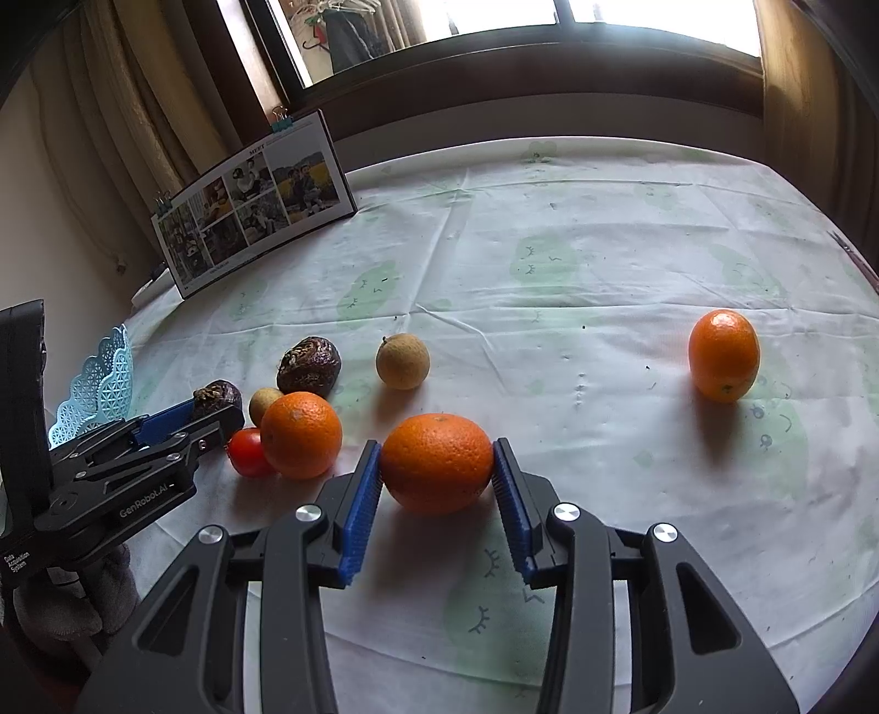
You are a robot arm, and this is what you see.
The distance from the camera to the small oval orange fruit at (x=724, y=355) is 98 mm.
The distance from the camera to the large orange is 102 mm.
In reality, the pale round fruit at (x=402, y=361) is 26 mm wide.
